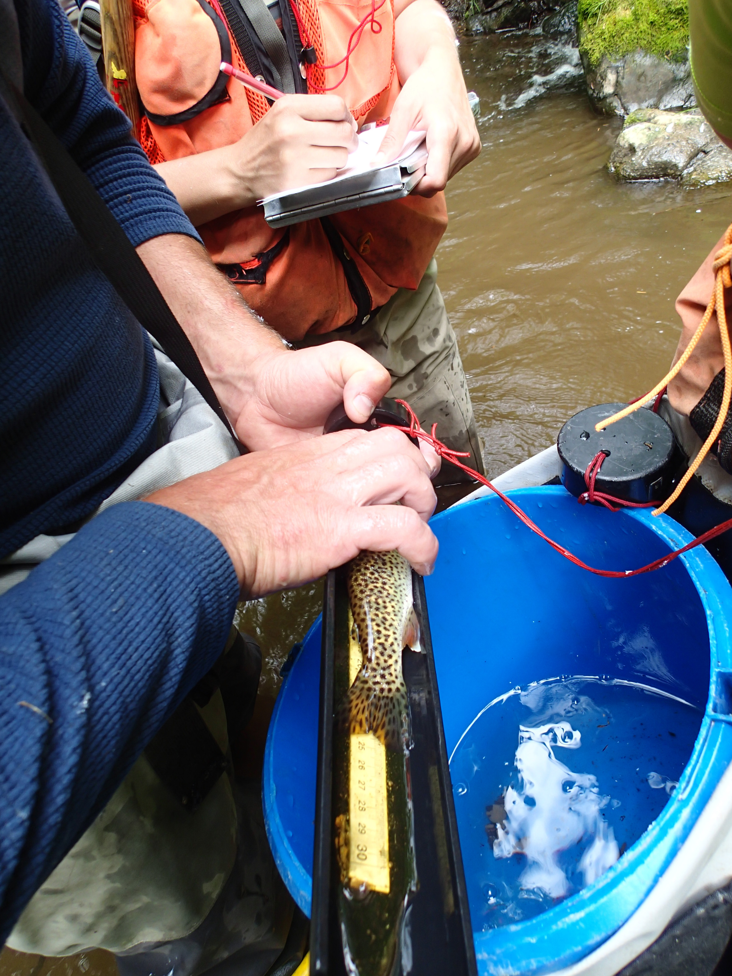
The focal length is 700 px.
What's the difference between how far the red pencil at x=251, y=81 is and how far the yellow measuring ruler at x=366, y=796 is from the camera?
28.6 centimeters
What's the difference between how far the stone in stream at x=638, y=83 is and how far the black round lid at x=618, y=442 is from the camera?
105.4 centimeters
What's the difference between how far the surface at x=559, y=371 is and how far the surface at x=396, y=452 is from the camera?
59.5 centimeters
What's the difference between how far the surface at x=456, y=276 is and how far the surface at x=190, y=549 is from the camera?
93.6 centimeters
Q: distance between the stone in stream at x=638, y=83 and the black round lid at x=618, y=442?
144.3 centimeters
